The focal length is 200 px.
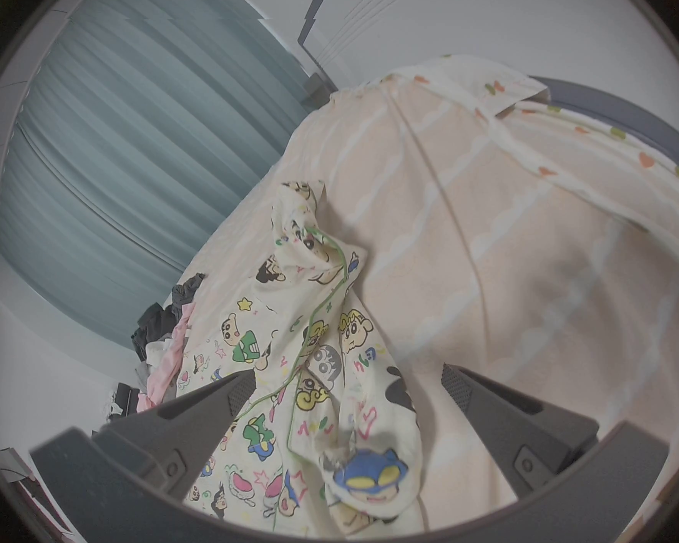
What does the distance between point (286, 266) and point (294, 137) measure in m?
0.54

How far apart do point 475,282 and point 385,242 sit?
0.09m

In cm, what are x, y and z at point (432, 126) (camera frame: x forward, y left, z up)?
(18.9, -11.0, 17.3)

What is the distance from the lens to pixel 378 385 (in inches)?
4.99

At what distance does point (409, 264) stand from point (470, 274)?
52 mm

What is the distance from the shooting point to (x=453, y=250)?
14.7 centimetres

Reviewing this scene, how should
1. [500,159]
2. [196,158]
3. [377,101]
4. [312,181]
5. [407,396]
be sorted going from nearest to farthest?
[407,396]
[500,159]
[377,101]
[312,181]
[196,158]

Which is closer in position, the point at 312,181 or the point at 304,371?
the point at 304,371

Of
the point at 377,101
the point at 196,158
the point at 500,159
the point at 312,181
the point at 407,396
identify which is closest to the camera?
the point at 407,396

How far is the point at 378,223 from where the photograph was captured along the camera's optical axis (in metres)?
0.21

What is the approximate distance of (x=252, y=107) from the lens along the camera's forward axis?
101.9 centimetres

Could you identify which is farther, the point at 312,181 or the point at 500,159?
the point at 312,181

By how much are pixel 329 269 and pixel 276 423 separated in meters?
0.16

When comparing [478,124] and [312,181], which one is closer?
[478,124]

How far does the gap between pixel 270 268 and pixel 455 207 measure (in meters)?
0.21

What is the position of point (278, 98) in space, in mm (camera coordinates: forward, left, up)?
(1058, 420, 1181)

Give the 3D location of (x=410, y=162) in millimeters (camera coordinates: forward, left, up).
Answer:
(194, -78, 120)

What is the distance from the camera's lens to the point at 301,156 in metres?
0.46

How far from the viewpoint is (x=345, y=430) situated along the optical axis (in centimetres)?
12.1

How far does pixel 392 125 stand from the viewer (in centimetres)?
21.1

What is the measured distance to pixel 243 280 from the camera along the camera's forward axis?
403mm

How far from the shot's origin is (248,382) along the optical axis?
0.268ft

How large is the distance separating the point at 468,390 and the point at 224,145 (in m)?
1.56
